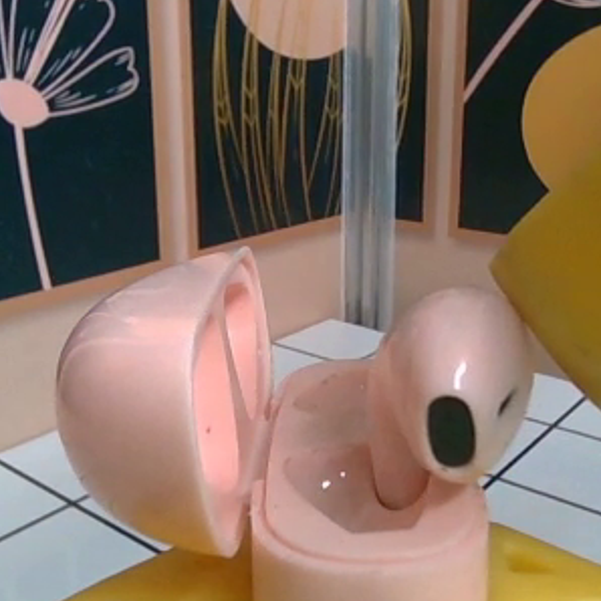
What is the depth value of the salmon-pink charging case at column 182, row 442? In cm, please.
That's 7.1 cm.

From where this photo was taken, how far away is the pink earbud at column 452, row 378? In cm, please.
6.7 cm or so.

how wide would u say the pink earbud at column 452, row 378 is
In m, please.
The pink earbud at column 452, row 378: about 0.015 m.

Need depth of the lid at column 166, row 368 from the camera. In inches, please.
Maybe 2.8 in.

